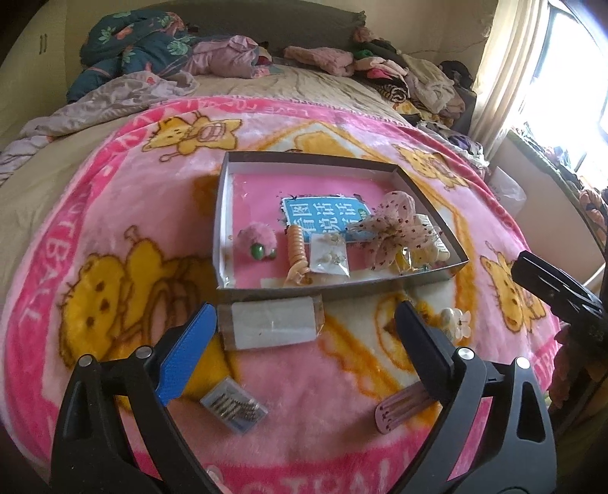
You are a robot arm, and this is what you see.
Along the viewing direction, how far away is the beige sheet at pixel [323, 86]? Approx. 956 mm
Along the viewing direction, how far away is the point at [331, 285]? Approx. 194 mm
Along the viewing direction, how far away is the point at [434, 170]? Approx. 522 mm
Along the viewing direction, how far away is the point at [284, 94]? Approx. 752 mm
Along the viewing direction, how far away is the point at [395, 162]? Approx. 479 mm
